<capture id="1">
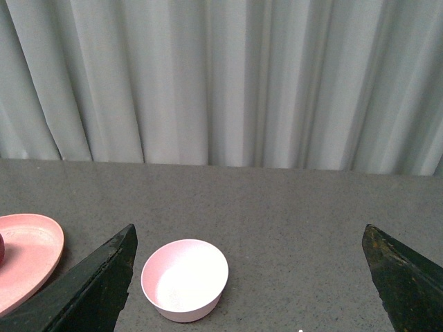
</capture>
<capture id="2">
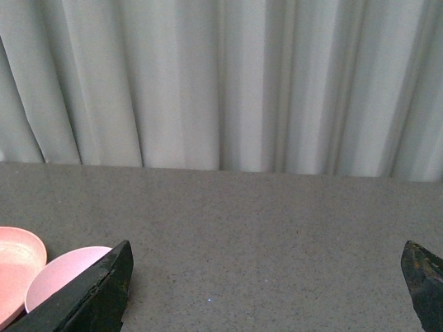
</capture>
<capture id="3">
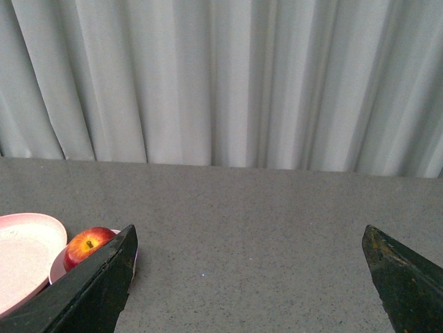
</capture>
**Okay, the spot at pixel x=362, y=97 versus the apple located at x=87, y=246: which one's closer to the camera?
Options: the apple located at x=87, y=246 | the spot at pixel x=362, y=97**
the apple located at x=87, y=246

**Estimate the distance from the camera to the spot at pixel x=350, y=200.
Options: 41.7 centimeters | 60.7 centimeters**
60.7 centimeters

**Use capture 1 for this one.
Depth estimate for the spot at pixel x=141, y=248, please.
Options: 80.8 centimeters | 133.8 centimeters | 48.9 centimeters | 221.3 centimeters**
48.9 centimeters

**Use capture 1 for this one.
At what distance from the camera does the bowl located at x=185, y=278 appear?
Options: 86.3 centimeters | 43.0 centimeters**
43.0 centimeters

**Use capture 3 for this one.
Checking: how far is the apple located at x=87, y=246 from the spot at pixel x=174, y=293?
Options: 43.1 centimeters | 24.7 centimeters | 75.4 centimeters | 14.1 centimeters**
14.1 centimeters

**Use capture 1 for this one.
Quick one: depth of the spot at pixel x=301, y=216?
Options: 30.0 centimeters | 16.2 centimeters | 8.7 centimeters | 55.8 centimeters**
55.8 centimeters

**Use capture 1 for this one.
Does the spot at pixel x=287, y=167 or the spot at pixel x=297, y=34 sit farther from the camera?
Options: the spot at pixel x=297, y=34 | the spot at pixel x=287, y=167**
the spot at pixel x=287, y=167

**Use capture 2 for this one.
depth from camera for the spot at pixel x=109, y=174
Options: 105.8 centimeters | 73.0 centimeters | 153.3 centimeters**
73.0 centimeters

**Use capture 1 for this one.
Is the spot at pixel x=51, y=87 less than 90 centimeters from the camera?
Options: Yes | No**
Yes

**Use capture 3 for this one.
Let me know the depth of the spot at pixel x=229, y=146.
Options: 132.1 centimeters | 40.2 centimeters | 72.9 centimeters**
72.9 centimeters

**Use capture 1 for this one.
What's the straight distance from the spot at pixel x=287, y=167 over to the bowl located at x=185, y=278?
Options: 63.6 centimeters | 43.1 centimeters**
43.1 centimeters

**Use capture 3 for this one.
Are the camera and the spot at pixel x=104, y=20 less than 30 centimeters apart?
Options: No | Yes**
No

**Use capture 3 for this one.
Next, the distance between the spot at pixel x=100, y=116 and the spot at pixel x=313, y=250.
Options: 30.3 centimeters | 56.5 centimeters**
56.5 centimeters

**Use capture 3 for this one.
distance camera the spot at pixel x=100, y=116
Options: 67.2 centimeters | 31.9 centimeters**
67.2 centimeters

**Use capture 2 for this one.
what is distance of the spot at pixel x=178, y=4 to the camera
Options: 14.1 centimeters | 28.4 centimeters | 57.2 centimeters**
57.2 centimeters

